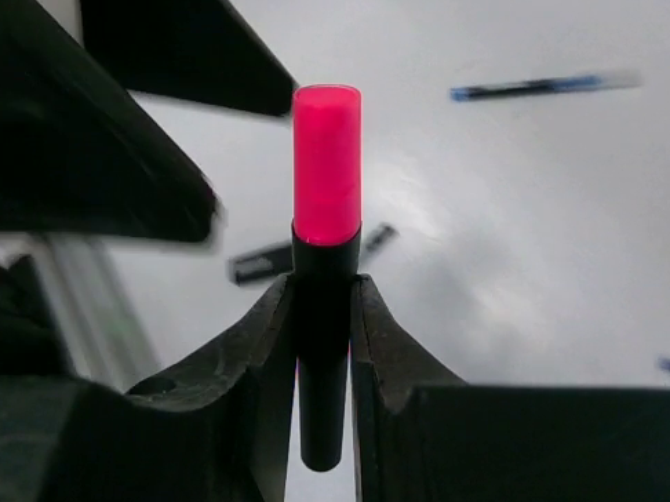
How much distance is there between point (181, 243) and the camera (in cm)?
10.5

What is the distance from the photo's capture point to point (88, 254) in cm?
55.2

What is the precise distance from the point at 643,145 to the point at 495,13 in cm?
16.7

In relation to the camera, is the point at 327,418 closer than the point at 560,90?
Yes

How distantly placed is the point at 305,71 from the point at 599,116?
0.859 feet

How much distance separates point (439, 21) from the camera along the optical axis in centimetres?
46.6

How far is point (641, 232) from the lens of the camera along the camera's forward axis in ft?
1.226

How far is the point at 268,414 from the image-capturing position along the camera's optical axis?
85 mm

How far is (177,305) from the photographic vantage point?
0.500 meters

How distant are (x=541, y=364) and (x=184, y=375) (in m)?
0.347

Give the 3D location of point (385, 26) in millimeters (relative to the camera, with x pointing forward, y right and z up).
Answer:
(485, 46, 207)

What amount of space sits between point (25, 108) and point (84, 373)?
1.585 ft

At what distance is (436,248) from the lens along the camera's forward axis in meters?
0.424

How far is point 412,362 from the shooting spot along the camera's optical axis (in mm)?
87

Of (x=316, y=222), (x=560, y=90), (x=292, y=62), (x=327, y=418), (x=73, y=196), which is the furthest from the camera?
(x=292, y=62)

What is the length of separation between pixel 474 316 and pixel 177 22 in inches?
12.01

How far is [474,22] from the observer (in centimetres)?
45.4

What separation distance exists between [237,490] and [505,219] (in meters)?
0.374

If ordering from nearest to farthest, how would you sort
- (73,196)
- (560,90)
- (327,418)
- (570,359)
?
(73,196), (327,418), (570,359), (560,90)

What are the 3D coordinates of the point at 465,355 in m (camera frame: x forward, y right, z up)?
(0.399, 0.095, -0.076)

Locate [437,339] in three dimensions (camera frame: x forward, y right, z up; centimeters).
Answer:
(40.9, 7.7, -6.6)

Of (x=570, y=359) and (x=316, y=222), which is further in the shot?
(x=570, y=359)
